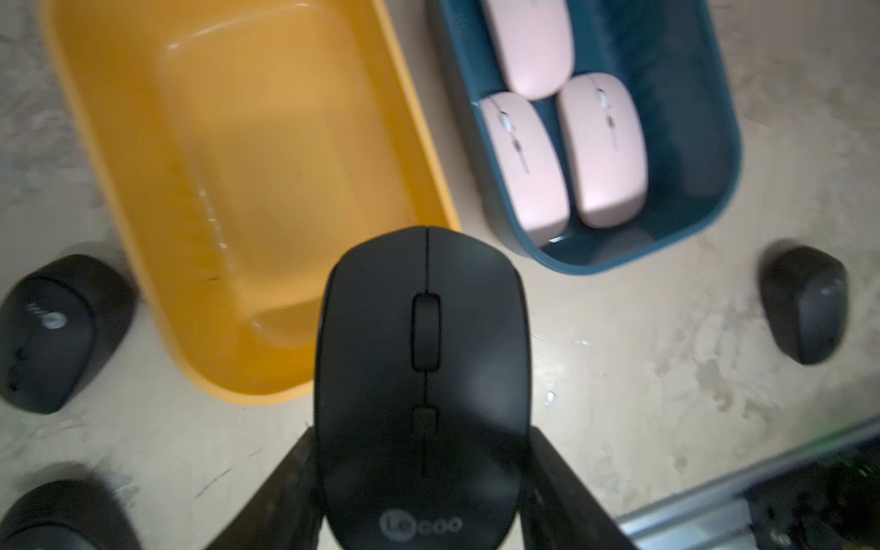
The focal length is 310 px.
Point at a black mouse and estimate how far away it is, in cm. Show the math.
Pixel: (421, 332)
Edges: (315, 388), (530, 388)
Apparent size = 530 − 315 = 215 px
Real size ≈ 5.2 cm
Depth = focal length × real size / apparent size = 310 × 5.2 / 215 = 7.5 cm
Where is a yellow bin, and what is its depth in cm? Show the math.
Pixel: (118, 142)
Edges: (114, 218), (421, 111)
Apparent size = √((421 − 114)² + (218 − 111)²) = 325 px
Real size ≈ 15.8 cm
Depth = focal length × real size / apparent size = 310 × 15.8 / 325 = 15.1 cm
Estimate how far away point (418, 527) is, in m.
0.07
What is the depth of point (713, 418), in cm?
26.6
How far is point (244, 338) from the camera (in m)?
0.20
